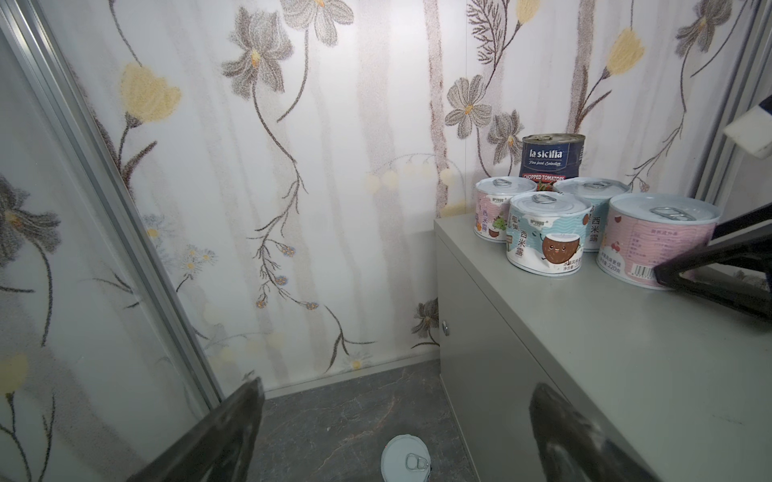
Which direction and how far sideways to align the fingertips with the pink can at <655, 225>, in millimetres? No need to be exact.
221 millimeters to the right
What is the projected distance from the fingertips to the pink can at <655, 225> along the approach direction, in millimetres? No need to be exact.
142 millimeters
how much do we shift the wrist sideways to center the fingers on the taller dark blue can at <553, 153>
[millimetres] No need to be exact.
201 millimeters to the right
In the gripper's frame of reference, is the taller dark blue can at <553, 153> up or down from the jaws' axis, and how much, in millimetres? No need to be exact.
26 millimeters up
